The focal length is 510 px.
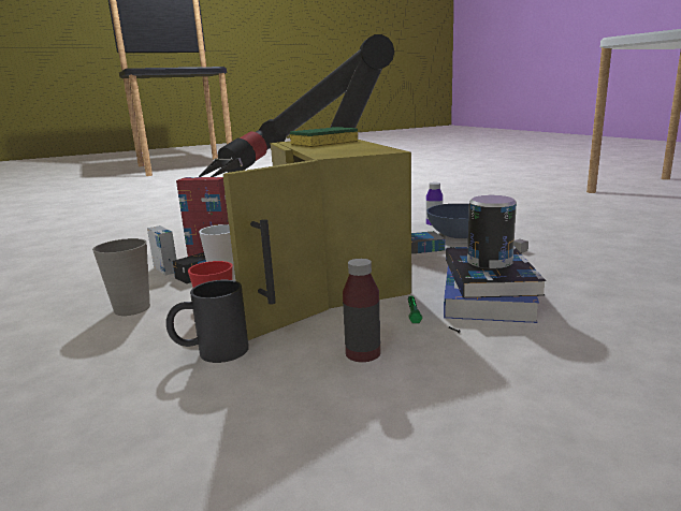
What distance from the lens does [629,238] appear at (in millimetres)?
1128

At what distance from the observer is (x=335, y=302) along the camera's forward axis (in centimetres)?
84.8

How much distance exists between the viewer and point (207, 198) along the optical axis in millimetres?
1107

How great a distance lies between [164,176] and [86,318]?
1.564 meters

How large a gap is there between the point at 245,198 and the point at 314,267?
167mm

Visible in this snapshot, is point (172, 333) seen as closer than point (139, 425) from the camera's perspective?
No

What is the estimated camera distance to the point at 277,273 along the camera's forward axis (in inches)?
29.79

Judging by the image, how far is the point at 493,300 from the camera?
0.764 metres

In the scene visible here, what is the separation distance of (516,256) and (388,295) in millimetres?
234

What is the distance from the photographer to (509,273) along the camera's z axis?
2.621ft

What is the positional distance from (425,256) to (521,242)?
8.03 inches

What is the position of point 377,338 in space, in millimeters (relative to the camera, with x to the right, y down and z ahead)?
(49, 111, 677)

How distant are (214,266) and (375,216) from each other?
0.925 feet

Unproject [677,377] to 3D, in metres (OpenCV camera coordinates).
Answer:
(0.408, 0.148, 0.601)

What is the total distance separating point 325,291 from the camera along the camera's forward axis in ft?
2.710

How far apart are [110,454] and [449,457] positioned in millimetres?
344

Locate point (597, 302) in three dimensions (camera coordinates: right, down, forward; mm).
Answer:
(421, 76, 816)

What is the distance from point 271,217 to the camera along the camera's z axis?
2.391ft

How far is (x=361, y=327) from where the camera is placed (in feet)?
2.168
